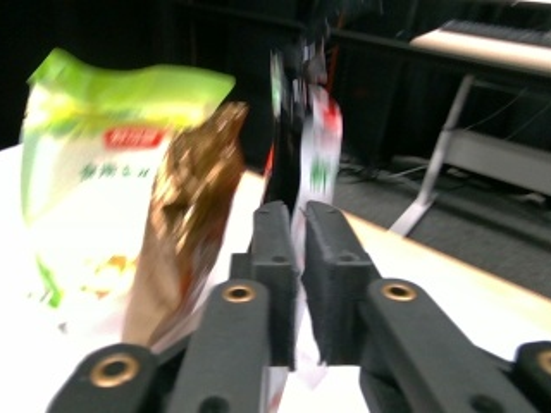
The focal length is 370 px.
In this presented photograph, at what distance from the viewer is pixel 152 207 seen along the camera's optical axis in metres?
0.153

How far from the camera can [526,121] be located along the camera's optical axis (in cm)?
158.8

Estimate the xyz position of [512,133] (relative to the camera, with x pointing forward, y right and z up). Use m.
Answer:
(1.625, 1.010, 0.313)

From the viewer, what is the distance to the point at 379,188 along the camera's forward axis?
71.41 inches

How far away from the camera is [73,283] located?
258 millimetres

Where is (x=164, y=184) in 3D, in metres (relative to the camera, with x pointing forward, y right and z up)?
(0.153, -0.046, 0.009)

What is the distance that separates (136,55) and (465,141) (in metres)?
1.320

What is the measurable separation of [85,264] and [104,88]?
4.73 inches

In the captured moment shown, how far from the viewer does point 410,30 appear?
1.361m

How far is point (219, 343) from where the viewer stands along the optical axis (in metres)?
0.058

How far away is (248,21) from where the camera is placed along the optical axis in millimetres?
1167

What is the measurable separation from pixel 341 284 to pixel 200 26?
146.4 cm

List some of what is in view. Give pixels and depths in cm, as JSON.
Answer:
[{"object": "keyboard", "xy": [500, 33], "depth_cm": 117.2}, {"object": "brown bag", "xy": [186, 214], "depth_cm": 15.7}]

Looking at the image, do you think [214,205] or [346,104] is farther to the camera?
[346,104]

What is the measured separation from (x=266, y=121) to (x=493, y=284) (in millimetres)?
1383

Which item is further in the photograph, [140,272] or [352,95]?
[352,95]

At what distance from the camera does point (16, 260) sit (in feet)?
1.091

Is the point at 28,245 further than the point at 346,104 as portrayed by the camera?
No
